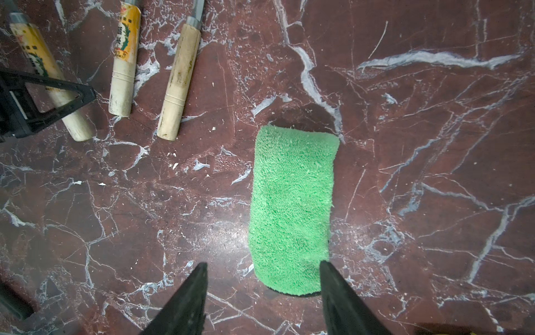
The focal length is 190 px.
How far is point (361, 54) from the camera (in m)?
0.195
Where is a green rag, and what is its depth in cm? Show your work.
Pixel: (294, 155)
Endpoints: (283, 292), (298, 130)
Apparent span = √((298 - 283)² + (292 - 130)²) = 163 px
Actual span ≈ 15.7 cm
Distance from the camera = focal length × actual span / apparent span = 190 × 15.7 / 163 = 18.3 cm
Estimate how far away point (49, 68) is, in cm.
22.8
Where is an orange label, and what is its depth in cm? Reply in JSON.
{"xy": [131, 13], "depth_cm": 23.1}
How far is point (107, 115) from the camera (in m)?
0.283
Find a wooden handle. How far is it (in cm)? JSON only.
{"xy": [190, 35], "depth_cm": 21.6}
